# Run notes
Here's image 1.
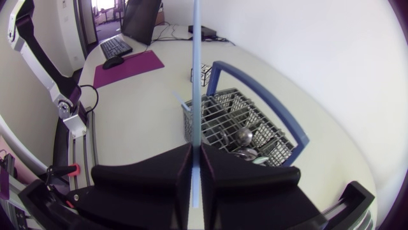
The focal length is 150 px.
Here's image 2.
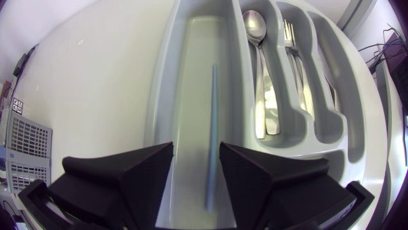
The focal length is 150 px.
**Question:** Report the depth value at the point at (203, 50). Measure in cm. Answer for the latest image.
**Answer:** 19.9 cm from the camera.

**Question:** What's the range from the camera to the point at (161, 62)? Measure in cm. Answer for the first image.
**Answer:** 67.3 cm from the camera.

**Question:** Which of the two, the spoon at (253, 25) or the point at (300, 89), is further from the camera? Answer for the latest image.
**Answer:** The spoon at (253, 25), by depth.

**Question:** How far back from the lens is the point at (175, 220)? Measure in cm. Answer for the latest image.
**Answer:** Approximately 12.5 cm.

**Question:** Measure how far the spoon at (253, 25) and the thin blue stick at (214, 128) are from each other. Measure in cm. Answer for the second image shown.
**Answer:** Somewhere around 16.5 cm.

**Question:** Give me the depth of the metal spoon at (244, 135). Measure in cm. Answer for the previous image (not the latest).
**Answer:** Close to 21.5 cm.

